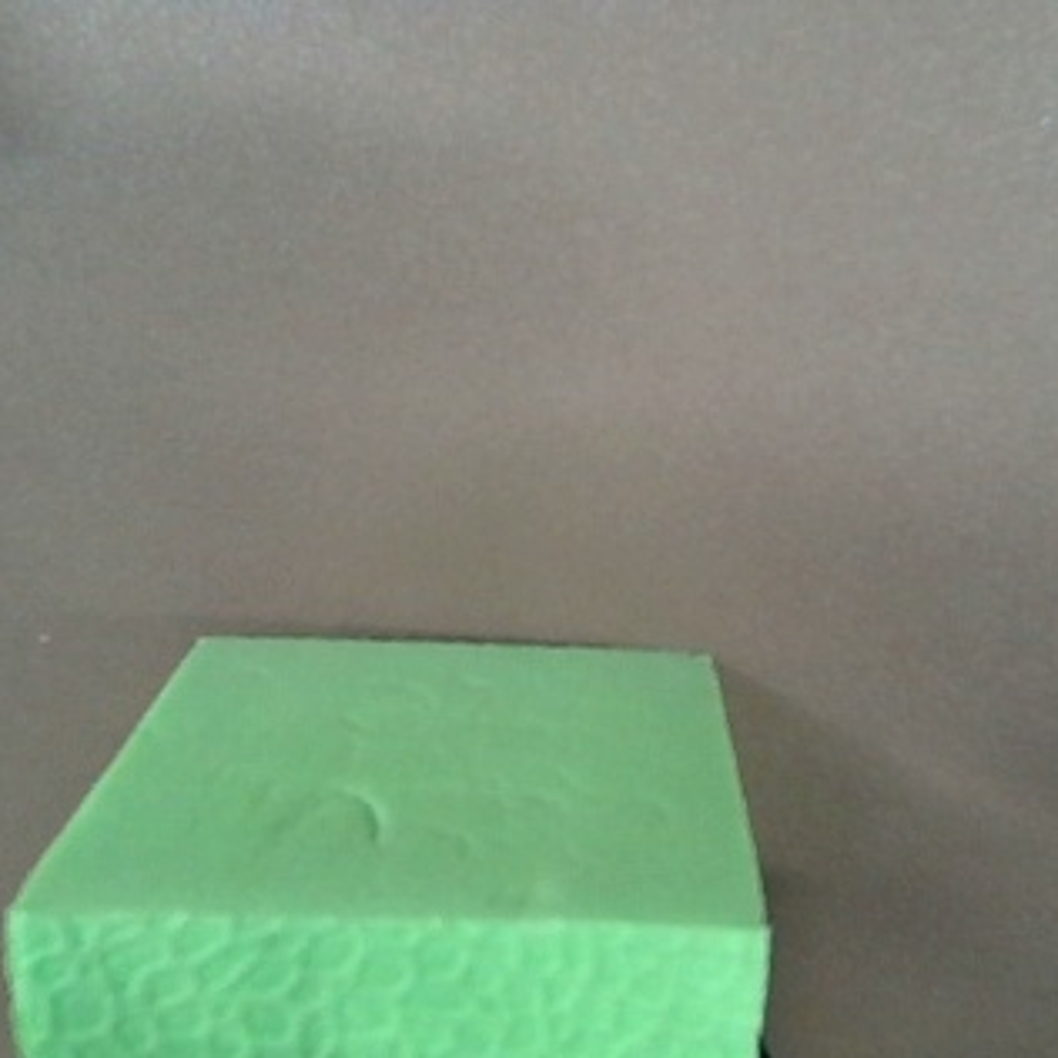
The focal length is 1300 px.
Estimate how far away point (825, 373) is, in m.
0.143
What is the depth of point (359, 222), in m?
0.146
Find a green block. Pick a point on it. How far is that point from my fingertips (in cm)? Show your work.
Where the fingertips would meet: at (437, 1040), depth ~ 16.4 cm
Green block: at (393, 905), depth ~ 9.8 cm
Forward = object depth - fingertip depth = 9.8 - 16.4 = -6.6 cm
Right of the fingertips ~ 0.1 cm
Down from the fingertips ~ -3.5 cm
Total distance = sqrt(forward**2 + right**2 + down**2) = sqrt((-6.6)**2 + 0.1**2 + (-3.5)**2) = 7.5 cm
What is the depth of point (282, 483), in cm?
15.5
